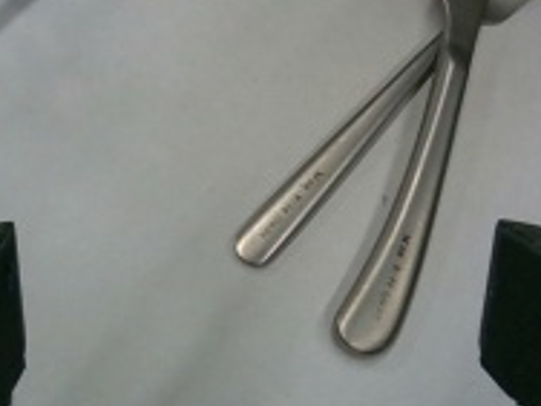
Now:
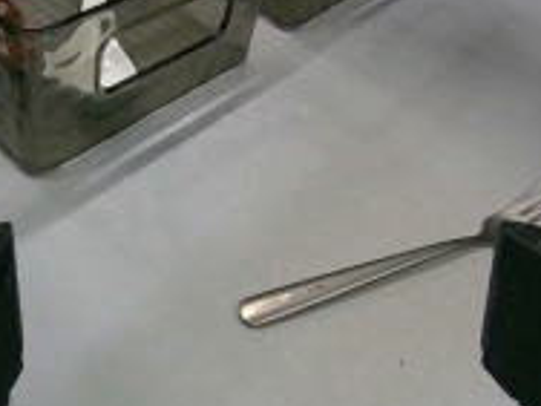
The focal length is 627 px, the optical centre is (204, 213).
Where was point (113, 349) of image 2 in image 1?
[32, 242]
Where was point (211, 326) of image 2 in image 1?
[149, 192]
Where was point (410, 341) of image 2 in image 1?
[395, 168]
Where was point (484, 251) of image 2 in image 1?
[481, 39]
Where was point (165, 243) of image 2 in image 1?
[79, 94]
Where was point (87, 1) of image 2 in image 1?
out of view
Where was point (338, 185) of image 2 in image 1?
out of view
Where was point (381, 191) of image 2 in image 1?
out of view
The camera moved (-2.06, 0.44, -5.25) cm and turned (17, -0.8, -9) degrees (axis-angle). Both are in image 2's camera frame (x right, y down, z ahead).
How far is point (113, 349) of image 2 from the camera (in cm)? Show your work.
Same point in image 1: (32, 242)
Lens distortion: small
With the camera's turn undone = (32, 242) rotated by (-17, 0.8, 9) degrees = (15, 407)
Parallax in x = 15 - 113 = -98 px
Pixels from centre = 15 - 204 = -189 px
Depth = (focal length * move right - pixels from centre * move ahead) / parallax = (627 * (-2.06) - (-189) * (-5.25)) / (-98) = (-1291.62 - 992.25) / (-98) = -2283.87 / (-98) = 23.3 cm
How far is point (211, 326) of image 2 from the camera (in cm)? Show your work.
Same point in image 1: (149, 192)
Lens distortion: small
With the camera's turn undone = (149, 192) rotated by (-17, 0.8, 9) degrees = (145, 373)
Parallax in x = 145 - 211 = -66 px
Pixels from centre = 145 - 204 = -59 px
Depth = (focal length * move right - pixels from centre * move ahead) / parallax = (627 * (-2.06) - (-59) * (-5.25)) / (-66) = (-1291.62 - 309.75) / (-66) = -1601.37 / (-66) = 24.3 cm
